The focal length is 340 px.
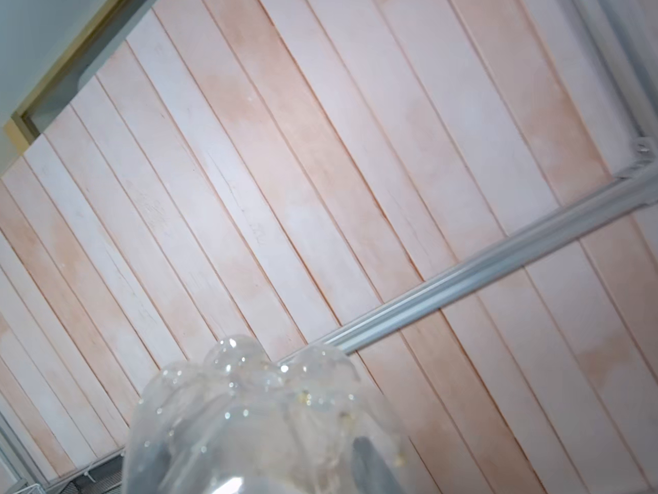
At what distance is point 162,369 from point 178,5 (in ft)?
1.917

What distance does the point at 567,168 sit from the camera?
48.5 centimetres

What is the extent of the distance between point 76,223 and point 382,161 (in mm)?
561

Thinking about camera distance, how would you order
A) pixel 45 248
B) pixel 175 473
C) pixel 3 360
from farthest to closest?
pixel 3 360 > pixel 45 248 > pixel 175 473

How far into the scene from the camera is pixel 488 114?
0.482 meters

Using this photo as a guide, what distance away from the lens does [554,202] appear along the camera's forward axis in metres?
0.495

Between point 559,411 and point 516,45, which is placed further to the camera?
point 559,411

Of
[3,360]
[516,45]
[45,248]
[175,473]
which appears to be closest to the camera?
[175,473]

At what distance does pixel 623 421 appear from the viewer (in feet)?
1.768

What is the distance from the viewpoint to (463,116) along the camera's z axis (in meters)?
0.485

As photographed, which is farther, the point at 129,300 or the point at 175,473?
the point at 129,300

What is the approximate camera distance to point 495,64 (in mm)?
470

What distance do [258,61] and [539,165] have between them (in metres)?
0.392

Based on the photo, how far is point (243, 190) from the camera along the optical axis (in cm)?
54.0

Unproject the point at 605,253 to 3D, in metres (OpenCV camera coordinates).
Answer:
(0.334, 0.010, 0.499)

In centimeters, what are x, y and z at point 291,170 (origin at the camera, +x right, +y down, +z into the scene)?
(-6.2, -10.7, 52.5)

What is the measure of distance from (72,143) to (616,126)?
791mm

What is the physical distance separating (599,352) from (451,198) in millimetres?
270

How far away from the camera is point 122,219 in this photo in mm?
573

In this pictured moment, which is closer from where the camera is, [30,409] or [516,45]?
[516,45]

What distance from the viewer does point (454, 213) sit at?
0.510m

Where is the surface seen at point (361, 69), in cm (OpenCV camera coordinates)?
(3.7, -22.0, 48.7)

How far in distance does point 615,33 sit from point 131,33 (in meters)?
0.621
